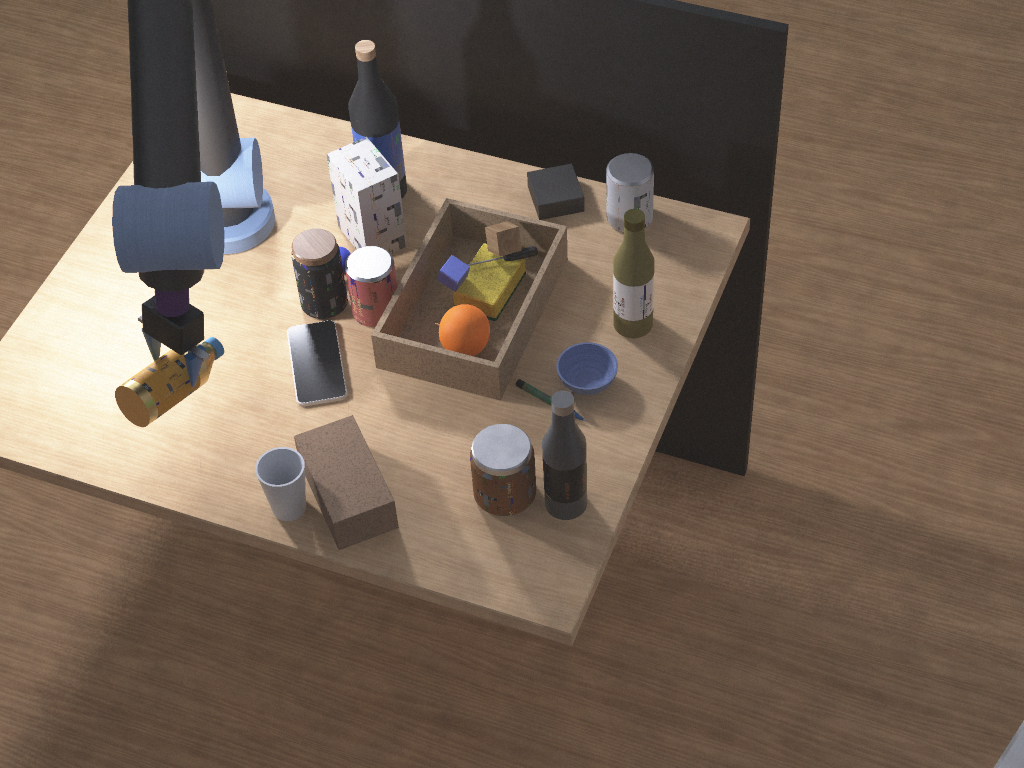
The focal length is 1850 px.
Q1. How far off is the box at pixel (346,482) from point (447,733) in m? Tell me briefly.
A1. Roughly 0.86 m in a straight line.

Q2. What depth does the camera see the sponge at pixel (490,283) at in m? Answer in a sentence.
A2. It's about 2.82 m away.

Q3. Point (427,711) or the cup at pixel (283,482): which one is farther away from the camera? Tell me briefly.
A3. Point (427,711), by depth.

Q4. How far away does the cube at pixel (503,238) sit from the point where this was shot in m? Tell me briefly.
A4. 2.81 m or so.

